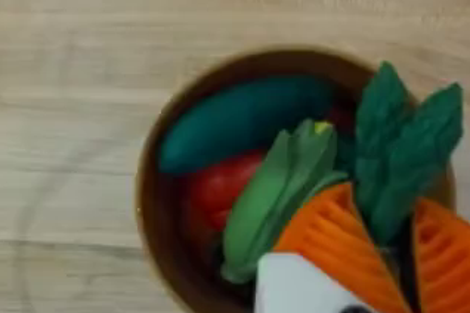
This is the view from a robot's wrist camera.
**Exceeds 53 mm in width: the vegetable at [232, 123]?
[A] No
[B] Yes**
[A] No

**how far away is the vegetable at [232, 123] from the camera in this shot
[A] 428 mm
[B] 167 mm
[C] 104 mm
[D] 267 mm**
[D] 267 mm

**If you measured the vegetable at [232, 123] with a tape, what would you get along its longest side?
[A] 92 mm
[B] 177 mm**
[A] 92 mm

